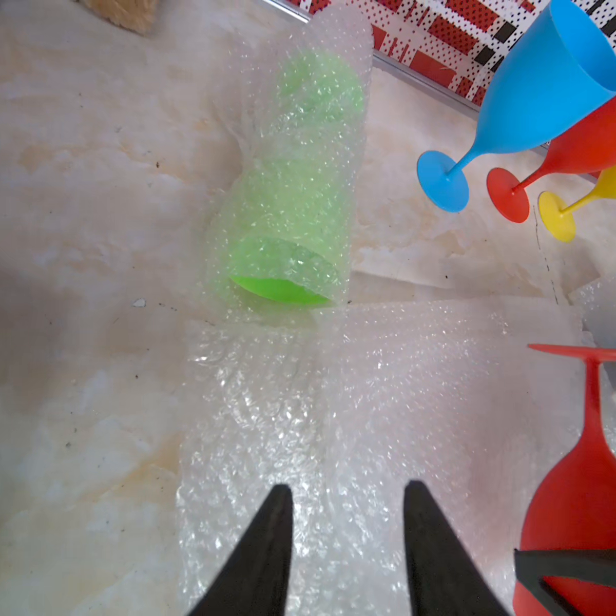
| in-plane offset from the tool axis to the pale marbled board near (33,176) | 0.200m to the left and 0.057m up |
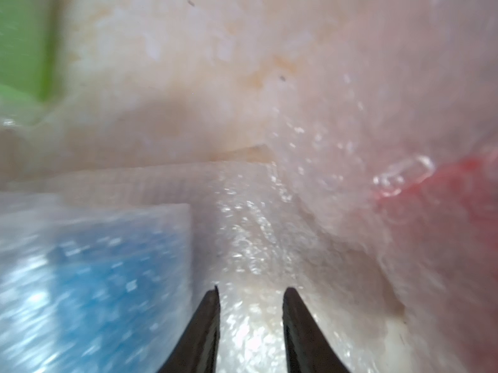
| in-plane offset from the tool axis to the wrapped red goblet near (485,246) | 0.115m to the right and 0.017m up |
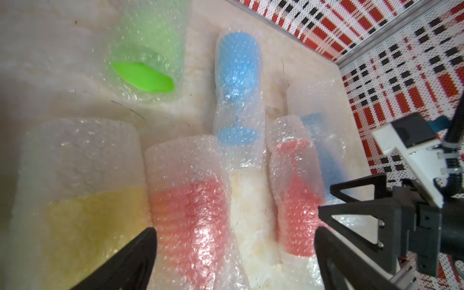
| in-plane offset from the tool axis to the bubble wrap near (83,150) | 0.119m to the left and 0.026m up |
